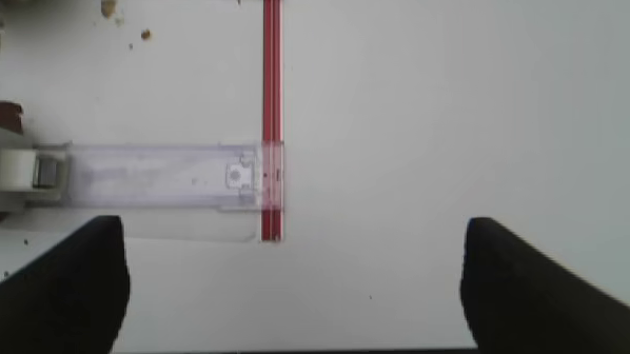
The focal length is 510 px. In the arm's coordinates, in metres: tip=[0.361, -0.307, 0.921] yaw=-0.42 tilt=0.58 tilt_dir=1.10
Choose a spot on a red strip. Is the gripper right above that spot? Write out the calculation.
Red strip: pixel (273, 220)
Going straight down, the gripper lands at: (283, 234)
Offset right in the image ~ -0.005 m
Offset up in the image ~ 0.007 m
Image right, in the arm's axes = (cos(yaw), sin(yaw)) = (cos(-0.42), sin(-0.42)) = (0.913, -0.408)
Image up, in the arm's axes = (-sin(yaw), cos(yaw)) = (0.408, 0.913)
Move = offset right * image right + offset up * image up = -0.005 * (0.913, -0.408) + 0.007 * (0.408, 0.913) = (-0.002, 0.008) m
Goal = tip + move = (0.361, -0.307) + (-0.002, 0.008) = (0.359, -0.299) m
Length of the move = sqrt((-0.002)**2 + 0.008**2) = 0.008 m
Lined up (within 0.02 m)? 0.008 < 0.02, so yes
